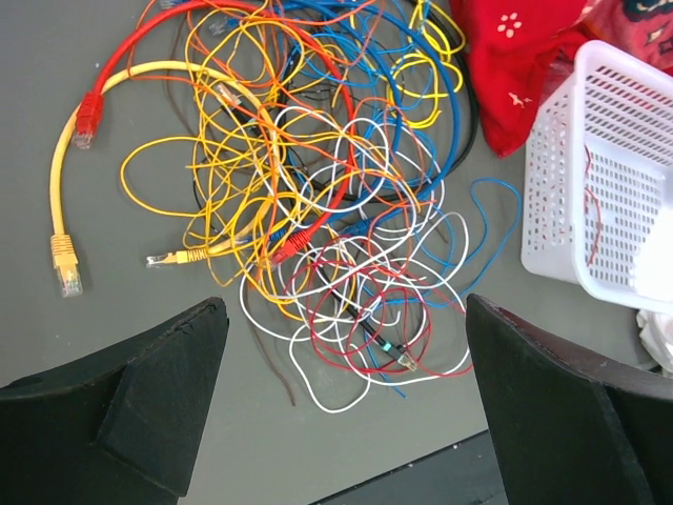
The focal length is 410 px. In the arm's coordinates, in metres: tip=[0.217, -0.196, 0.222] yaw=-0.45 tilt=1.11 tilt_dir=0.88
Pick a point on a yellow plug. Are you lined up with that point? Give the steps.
Yellow plug: at (64, 257)
Where the gripper would land if lowered vertically: (235, 318)
Gap right in the picture ~ -0.121 m
Gap up in the picture ~ 0.039 m
Picture right, in the arm's axes = (cos(yaw), sin(yaw)) = (cos(-0.45), sin(-0.45)) = (0.900, -0.435)
Picture up, in the arm's axes = (-sin(yaw), cos(yaw)) = (0.435, 0.900)
Move = gap right * picture right + gap up * picture up = -0.121 * (0.900, -0.435) + 0.039 * (0.435, 0.900) = (-0.092, 0.088) m
Goal = tip + move = (0.217, -0.196) + (-0.092, 0.088) = (0.125, -0.108) m
Distance to move = sqrt((-0.092)**2 + 0.088**2) = 0.127 m
Lined up (within 0.02 m)? 0.127 >= 0.02, so no
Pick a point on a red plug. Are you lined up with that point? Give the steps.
Red plug: at (89, 110)
Where the gripper would land if lowered vertically: (235, 318)
Gap right in the picture ~ -0.116 m
Gap up in the picture ~ 0.143 m
Picture right, in the arm's axes = (cos(yaw), sin(yaw)) = (cos(-0.45), sin(-0.45)) = (0.900, -0.435)
Picture up, in the arm's axes = (-sin(yaw), cos(yaw)) = (0.435, 0.900)
Move = gap right * picture right + gap up * picture up = -0.116 * (0.900, -0.435) + 0.143 * (0.435, 0.900) = (-0.042, 0.179) m
Goal = tip + move = (0.217, -0.196) + (-0.042, 0.179) = (0.175, -0.017) m
Distance to move = sqrt((-0.042)**2 + 0.179**2) = 0.184 m
Lined up (within 0.02 m)? 0.184 >= 0.02, so no
